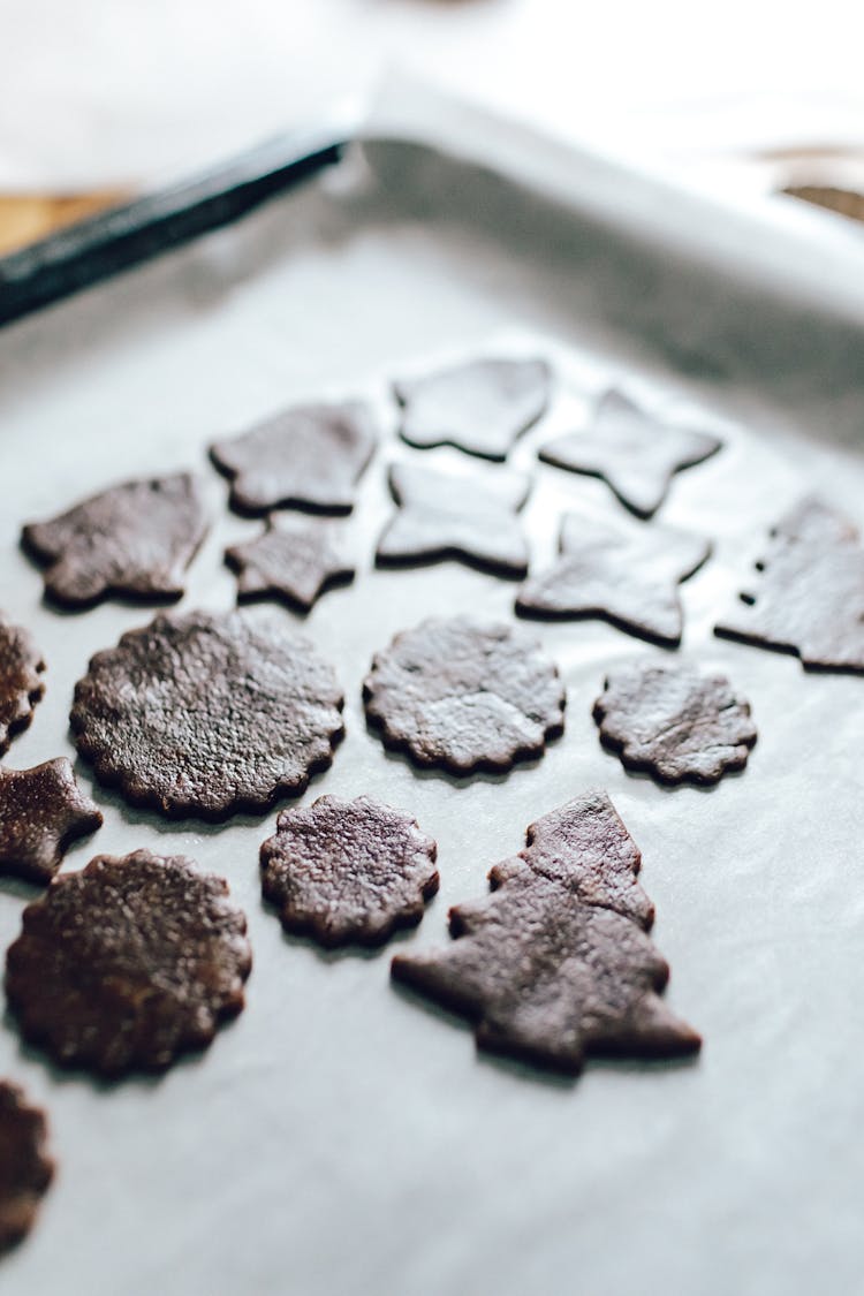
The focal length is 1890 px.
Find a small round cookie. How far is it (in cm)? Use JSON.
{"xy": [207, 713], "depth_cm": 38.7}
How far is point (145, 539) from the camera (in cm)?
42.5
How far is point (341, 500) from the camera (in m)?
0.439
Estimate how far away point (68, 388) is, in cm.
46.5
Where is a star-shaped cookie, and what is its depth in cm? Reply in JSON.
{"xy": [616, 578], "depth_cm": 42.1}
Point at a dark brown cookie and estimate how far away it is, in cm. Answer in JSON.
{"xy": [559, 952], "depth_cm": 34.7}
